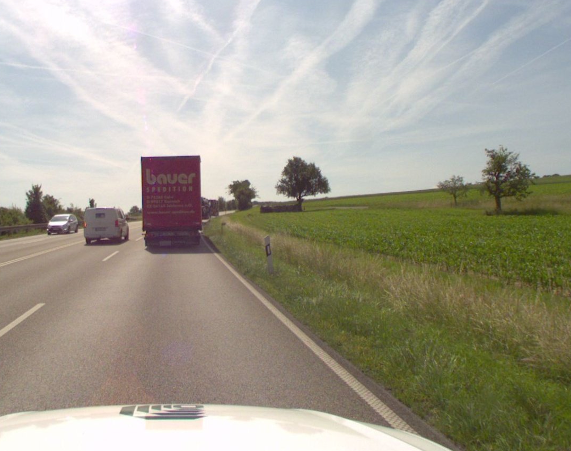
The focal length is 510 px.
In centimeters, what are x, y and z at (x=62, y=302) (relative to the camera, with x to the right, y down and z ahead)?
(-388, 134, 835)

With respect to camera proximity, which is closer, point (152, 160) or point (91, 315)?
point (91, 315)

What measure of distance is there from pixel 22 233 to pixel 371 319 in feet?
123

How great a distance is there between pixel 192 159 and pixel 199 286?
1170cm

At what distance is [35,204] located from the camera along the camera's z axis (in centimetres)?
4921

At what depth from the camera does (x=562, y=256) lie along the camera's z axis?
20.1 meters

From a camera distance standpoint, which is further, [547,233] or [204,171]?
[547,233]

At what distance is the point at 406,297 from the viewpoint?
339 inches

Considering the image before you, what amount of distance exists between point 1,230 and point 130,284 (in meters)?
27.1

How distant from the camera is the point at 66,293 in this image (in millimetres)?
9265

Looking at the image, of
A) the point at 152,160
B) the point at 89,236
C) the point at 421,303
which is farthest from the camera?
the point at 89,236

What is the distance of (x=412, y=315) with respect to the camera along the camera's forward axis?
27.4 ft

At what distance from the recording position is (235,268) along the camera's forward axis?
14036 mm

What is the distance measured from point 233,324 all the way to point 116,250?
14.1 m

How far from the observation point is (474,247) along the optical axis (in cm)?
2390

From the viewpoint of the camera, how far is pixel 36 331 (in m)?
6.21

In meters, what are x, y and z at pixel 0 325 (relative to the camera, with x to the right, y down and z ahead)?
(-4.02, 1.41, 6.58)

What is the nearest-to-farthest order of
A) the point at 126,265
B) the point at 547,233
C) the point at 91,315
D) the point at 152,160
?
the point at 91,315 → the point at 126,265 → the point at 152,160 → the point at 547,233

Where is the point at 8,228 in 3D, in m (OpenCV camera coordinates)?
(-20.01, 0.26, 33.64)

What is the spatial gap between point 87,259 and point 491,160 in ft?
160

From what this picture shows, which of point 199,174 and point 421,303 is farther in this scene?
point 199,174

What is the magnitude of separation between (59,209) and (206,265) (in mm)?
47681

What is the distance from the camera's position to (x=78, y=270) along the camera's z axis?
13060 millimetres
